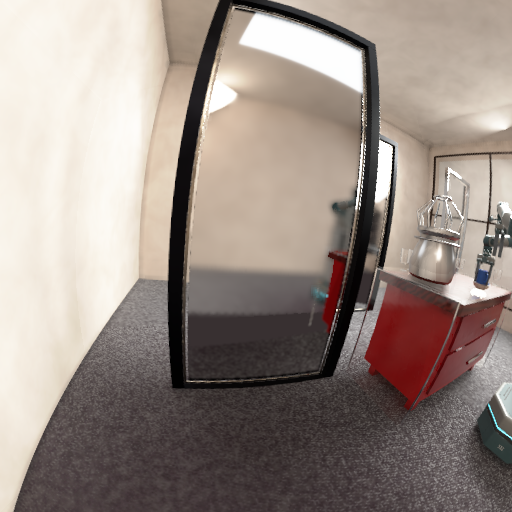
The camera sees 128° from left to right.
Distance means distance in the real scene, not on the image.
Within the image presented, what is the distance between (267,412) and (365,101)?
1.863 m

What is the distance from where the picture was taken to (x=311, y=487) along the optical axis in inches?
22.53

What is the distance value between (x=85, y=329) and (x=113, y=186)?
1.121 m

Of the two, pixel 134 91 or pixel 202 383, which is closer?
pixel 202 383

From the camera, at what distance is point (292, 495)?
21.16 inches

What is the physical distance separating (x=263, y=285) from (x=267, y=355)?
442 millimetres

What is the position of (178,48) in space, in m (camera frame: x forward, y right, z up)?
(1.884, -0.949, 2.540)

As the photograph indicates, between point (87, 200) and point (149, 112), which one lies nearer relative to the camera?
point (87, 200)

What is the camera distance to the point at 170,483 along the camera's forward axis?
528 mm

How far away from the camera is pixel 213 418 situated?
93.8 cm

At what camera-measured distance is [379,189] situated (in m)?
2.349

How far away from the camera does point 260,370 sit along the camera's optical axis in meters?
1.261

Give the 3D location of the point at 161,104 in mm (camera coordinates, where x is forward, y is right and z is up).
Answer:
(2334, -1214, 1946)

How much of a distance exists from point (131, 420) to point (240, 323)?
0.773 m

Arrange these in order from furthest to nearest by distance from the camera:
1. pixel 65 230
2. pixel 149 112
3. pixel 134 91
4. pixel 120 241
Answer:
pixel 149 112 → pixel 120 241 → pixel 134 91 → pixel 65 230

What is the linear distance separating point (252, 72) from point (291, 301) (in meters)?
1.217

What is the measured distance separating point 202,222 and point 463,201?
136.99 inches

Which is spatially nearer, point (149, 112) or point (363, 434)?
point (363, 434)

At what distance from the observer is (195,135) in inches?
34.08

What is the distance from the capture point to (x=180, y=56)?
206.5 cm

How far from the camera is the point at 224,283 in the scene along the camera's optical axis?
1.092 m

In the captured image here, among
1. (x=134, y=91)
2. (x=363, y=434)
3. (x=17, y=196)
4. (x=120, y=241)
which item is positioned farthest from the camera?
(x=120, y=241)

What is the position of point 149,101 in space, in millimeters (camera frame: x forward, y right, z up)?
(1953, -1179, 1711)
